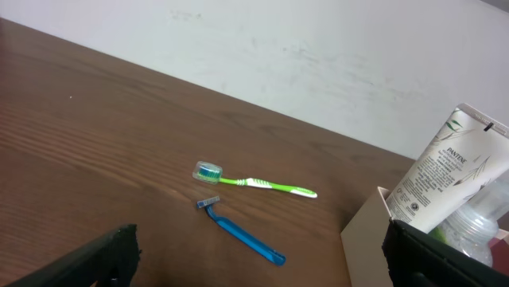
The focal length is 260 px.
Query: To tap the tube at pixel [462, 162] on the edge nearest to the gripper, which edge should the gripper aim for, left or right as seen by the camera?
Result: left
Query: To guard the tube at pixel [462, 162] against a sideways collision with the blue razor at pixel [269, 253], on which side of the tube at pixel [462, 162] should a bumper go, right or left?
Result: left
Query: If the arm was aimed at the bottle at pixel [467, 229] but stopped at the blue razor at pixel [269, 253], on which side of its target did it miss, right or left?
Result: left
Query: Asked to hand over the left-hand one of the two as seen in the picture, which would you give, the green toothbrush at pixel [207, 172] or the bottle at pixel [467, 229]?
Result: the green toothbrush
